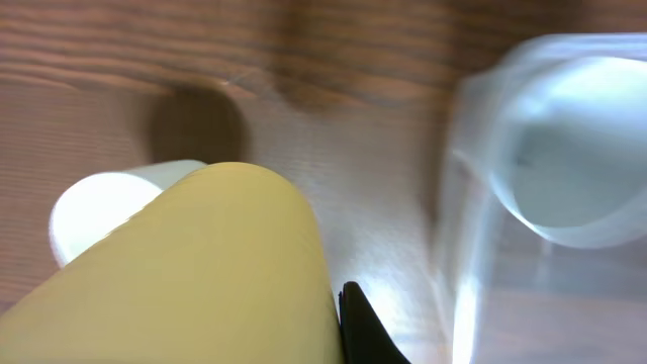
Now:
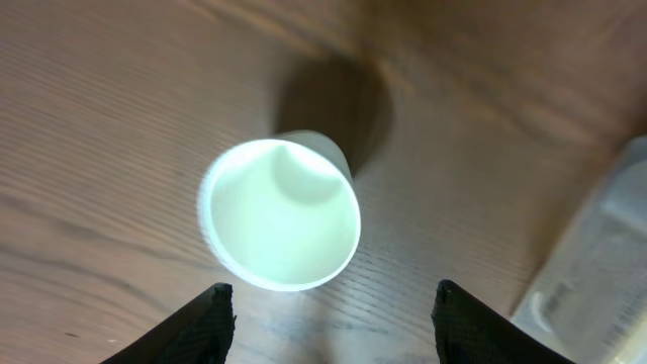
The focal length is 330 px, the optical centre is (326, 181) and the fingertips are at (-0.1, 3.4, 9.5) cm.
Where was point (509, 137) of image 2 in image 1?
[356, 111]
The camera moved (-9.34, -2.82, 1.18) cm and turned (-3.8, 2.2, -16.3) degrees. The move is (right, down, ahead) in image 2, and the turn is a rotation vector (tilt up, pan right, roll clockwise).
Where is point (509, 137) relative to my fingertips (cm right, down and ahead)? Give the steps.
Match in image 1: (356, 111)
Lens distortion: small
Without the rotation = (356, 111) rotated by (3.8, -2.2, 16.3) degrees = (366, 98)
Parallax in x = 366 - 509 = -143 px
Pixels from centre = 366 - 326 = 40 px
Depth = (focal length * move right - pixels from centre * move ahead) / parallax = (330 * (-9.34) - 40 * 1.18) / (-143) = (-3082.2 - 47.2) / (-143) = -3129.4 / (-143) = 21.9 cm
Right of the camera = (x - centre x) * depth / focal length = (509 - 326) * 21.9 / 330 = 12.1 cm
Down from the camera = (y - centre y) * depth / focal length = (137 - 181) * 21.9 / 330 = -2.9 cm
From the fingertips = (right, down, depth) - fingertips = (12.1, -2.9, 21.9) - (-0.1, 3.4, 9.5) = (12.2, -6.3, 12.4) cm
If I closed now, would that point be between the fingertips? no
